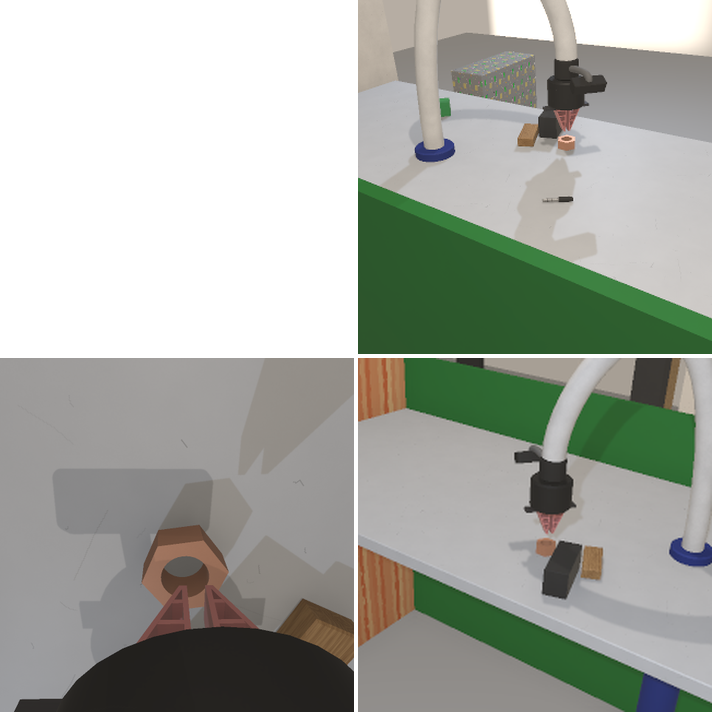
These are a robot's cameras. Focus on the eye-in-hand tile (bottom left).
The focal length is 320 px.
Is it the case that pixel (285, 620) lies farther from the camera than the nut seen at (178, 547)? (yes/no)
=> yes
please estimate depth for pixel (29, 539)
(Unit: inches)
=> Its depth is about 6.7 in.
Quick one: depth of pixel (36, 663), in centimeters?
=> 20.7 cm from the camera.
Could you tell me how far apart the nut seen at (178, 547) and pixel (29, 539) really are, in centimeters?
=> Just about 8.3 cm.
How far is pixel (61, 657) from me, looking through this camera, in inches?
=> That's 8.1 in.
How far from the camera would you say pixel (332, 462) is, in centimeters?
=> Around 16.1 cm.
